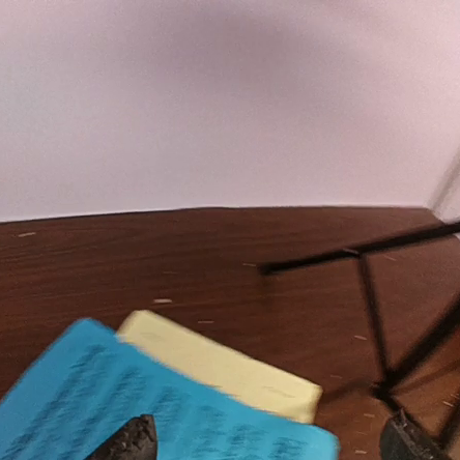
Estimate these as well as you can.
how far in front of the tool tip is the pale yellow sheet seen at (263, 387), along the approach ~187 millimetres
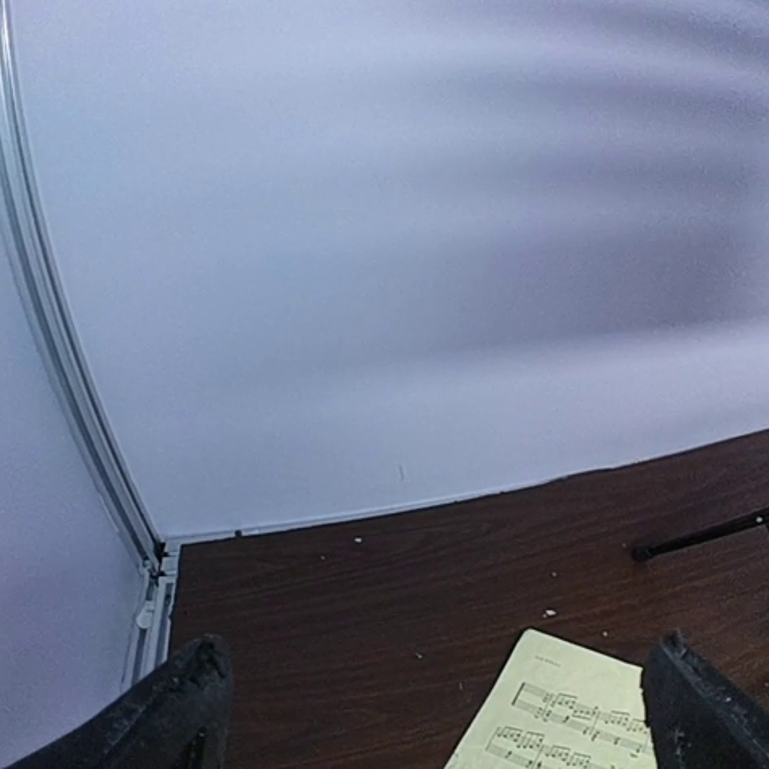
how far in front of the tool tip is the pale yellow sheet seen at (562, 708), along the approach ~180 millimetres
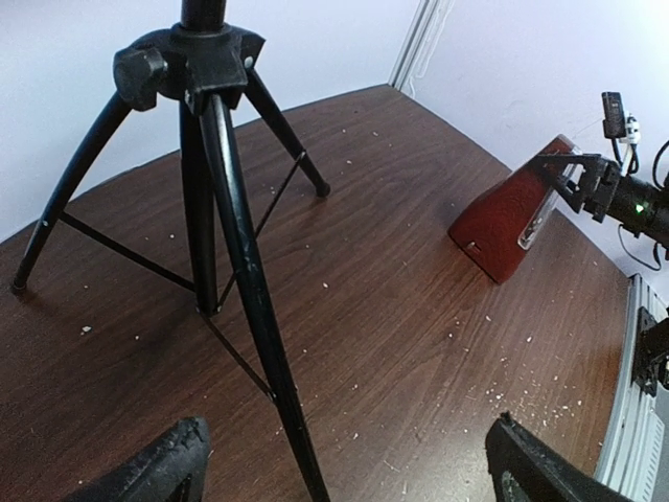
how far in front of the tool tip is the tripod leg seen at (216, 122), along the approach ~72 millimetres
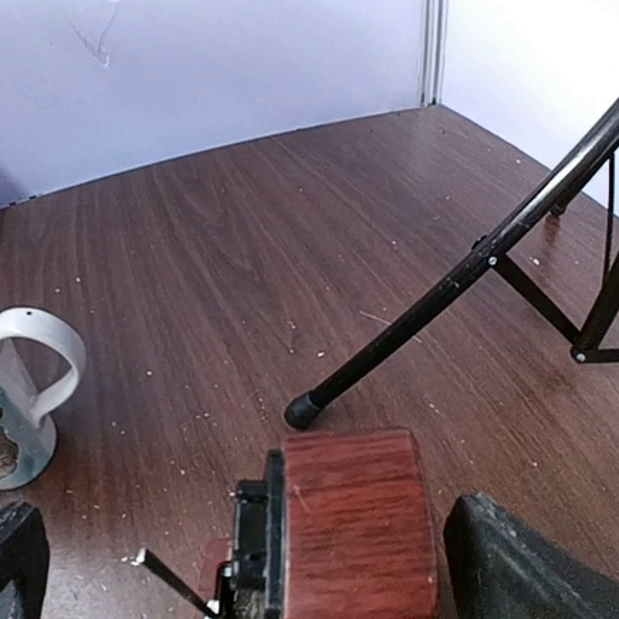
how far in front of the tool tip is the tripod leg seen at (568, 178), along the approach ~129 millimetres
